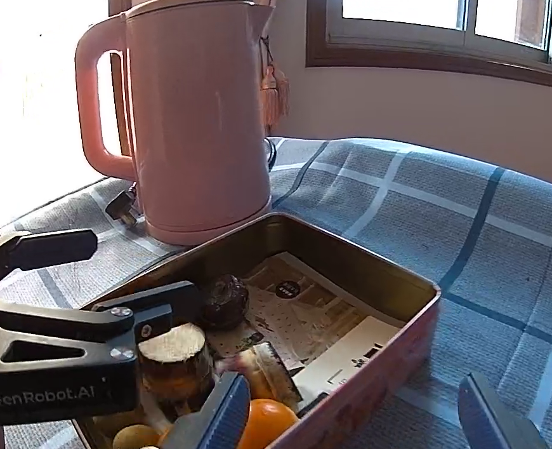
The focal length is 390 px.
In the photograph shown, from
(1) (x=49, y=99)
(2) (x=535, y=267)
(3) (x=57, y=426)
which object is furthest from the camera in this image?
(1) (x=49, y=99)

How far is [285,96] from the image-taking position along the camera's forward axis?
3.285ft

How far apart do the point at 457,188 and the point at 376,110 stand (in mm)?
909

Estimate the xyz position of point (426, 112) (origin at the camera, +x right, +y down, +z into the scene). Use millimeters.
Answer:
(497, -396, 1228)

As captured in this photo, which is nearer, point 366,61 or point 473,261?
point 473,261

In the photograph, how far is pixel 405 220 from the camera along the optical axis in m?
0.362

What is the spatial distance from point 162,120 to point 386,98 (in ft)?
3.284

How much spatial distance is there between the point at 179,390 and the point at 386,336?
0.441ft

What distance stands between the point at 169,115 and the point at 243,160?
3.24 inches

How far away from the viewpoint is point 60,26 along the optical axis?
0.889 metres

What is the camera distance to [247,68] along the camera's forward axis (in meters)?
0.338

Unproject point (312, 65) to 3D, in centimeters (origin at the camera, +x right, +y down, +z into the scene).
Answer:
(9.0, -46.9, 108.0)

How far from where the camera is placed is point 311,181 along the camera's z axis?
44.2 cm

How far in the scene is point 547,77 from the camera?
126.1 centimetres

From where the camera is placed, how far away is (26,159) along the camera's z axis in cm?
104.5

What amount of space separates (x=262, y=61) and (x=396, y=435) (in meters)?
0.959

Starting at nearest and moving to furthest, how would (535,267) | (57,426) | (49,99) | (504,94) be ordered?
(57,426) → (535,267) → (49,99) → (504,94)

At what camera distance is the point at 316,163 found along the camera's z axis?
45.3cm

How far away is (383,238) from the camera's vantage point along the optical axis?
35.5cm

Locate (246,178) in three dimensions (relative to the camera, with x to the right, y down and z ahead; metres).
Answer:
(-0.029, -0.044, 0.371)

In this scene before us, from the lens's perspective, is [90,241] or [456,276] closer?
[90,241]

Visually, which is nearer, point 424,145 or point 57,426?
point 57,426

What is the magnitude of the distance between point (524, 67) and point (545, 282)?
1.405 meters
